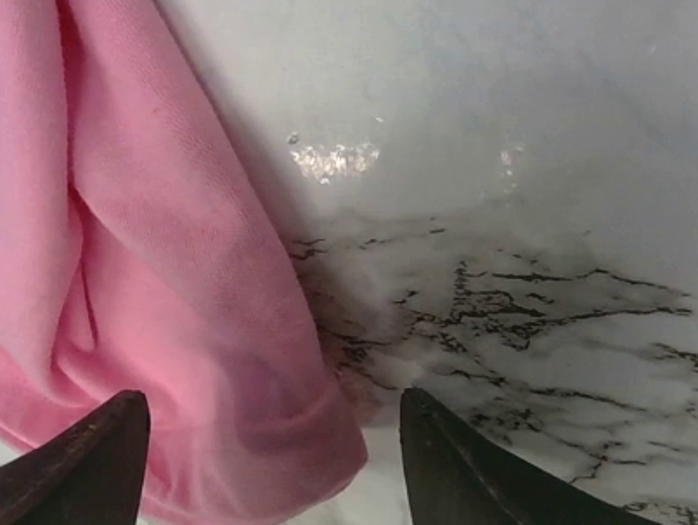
[request] the depth at pixel <497, 276>?
[reply] about 5.0 inches
[request] Determine whether pixel <144, 373> is positioned at a distance of less than 15 inches from the camera.
[reply] yes
[request] Can you tell me which is farther away, pixel <206, 518> or pixel <206, 153>?
[reply] pixel <206, 518>
[request] At what distance from the camera does pixel <454, 265> appear?
[reply] about 5.1 inches
[request] depth of pixel <302, 380>
[reply] about 5.8 inches
[request] What depth does the camera see pixel <191, 501> at?
[reply] about 6.2 inches
[request] how far apart pixel <302, 380> and pixel <454, 265>
[reply] about 1.7 inches
